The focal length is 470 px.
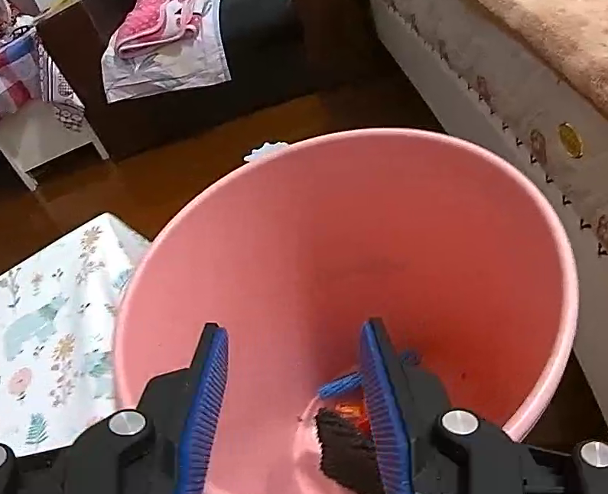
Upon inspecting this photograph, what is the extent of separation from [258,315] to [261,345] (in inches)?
1.04

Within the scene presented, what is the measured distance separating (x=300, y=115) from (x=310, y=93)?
3.99 inches

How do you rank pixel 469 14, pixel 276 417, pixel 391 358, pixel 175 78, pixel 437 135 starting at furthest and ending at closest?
pixel 175 78 → pixel 469 14 → pixel 276 417 → pixel 437 135 → pixel 391 358

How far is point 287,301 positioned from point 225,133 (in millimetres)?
1103

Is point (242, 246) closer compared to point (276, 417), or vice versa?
point (242, 246)

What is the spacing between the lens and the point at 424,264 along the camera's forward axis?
32.7 centimetres

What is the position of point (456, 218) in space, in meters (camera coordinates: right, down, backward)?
(0.093, -0.017, -0.277)

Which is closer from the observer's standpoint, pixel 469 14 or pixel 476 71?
pixel 469 14

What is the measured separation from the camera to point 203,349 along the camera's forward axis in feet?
0.357

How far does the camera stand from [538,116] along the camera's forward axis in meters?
0.469

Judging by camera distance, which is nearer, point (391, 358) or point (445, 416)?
point (445, 416)

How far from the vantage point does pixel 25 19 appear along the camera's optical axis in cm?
129.3

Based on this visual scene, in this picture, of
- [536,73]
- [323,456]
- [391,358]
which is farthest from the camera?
[536,73]

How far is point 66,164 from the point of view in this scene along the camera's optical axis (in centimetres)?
162.5

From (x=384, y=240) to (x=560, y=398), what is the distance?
410 mm

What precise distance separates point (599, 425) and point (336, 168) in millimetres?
490

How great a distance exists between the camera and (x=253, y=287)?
0.324 metres

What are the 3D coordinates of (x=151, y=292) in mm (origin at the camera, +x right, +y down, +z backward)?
(-85, 26, -253)

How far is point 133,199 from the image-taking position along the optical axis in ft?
4.283

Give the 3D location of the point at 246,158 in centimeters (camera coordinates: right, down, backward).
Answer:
(-15.1, -23.2, -122.5)

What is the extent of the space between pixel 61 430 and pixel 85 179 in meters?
1.431

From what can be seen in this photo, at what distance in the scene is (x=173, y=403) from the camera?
0.090 metres

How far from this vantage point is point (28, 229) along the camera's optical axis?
55.67 inches
